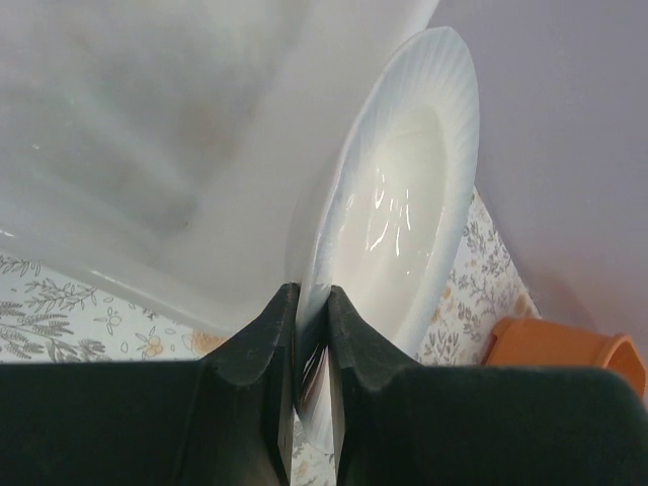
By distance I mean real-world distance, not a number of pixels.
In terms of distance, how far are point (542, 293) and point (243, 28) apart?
0.662 meters

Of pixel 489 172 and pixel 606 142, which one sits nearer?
pixel 606 142

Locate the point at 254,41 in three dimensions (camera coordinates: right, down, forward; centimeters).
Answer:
(-5.2, -17.3, 33.3)

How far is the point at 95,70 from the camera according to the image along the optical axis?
26.9cm

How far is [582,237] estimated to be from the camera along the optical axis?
0.539 meters

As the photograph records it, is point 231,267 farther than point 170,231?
Yes

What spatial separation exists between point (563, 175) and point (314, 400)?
0.472 meters

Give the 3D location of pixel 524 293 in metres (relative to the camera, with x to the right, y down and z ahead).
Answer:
(0.376, 0.084, 0.711)

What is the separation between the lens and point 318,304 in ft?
0.418

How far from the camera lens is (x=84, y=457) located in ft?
0.096

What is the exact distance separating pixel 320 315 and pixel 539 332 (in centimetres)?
60.4

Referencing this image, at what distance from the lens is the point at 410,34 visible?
10.47 inches

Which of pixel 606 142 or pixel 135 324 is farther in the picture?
pixel 606 142

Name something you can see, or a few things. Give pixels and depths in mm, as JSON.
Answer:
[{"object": "white plate", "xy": [405, 203], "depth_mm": 214}, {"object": "bin", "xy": [153, 152], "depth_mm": 300}]

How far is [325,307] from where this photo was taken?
132 mm

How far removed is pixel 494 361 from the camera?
63.1 cm

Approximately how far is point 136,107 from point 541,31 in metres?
0.358

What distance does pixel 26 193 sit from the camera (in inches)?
10.17
